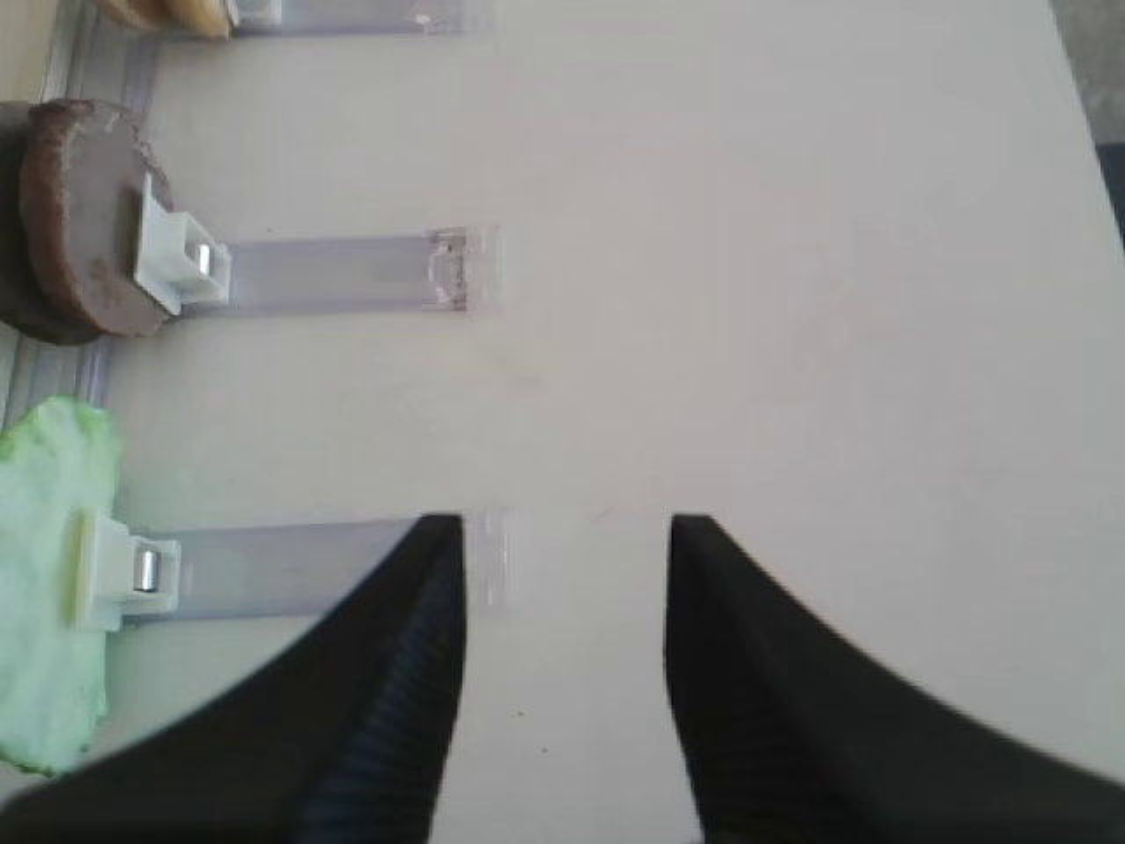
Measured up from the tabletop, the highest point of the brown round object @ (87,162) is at 9.7 centimetres.
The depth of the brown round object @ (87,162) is 29.7 centimetres.
